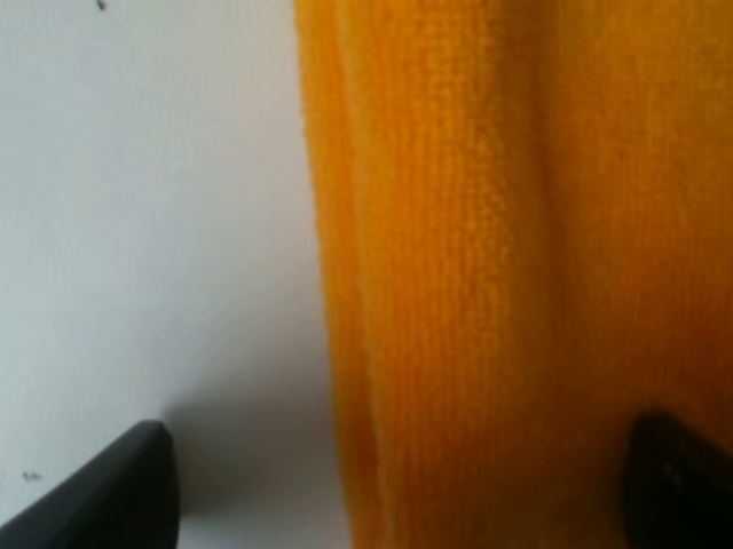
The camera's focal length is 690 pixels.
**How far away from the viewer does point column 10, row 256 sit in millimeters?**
Approx. 120 mm.

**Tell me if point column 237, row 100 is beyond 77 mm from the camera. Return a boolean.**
True

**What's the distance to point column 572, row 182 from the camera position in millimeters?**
Approx. 110 mm.

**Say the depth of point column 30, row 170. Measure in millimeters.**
Approx. 118 mm.

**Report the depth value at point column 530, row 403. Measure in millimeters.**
Approx. 101 mm.

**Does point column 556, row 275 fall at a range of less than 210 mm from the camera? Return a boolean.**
True

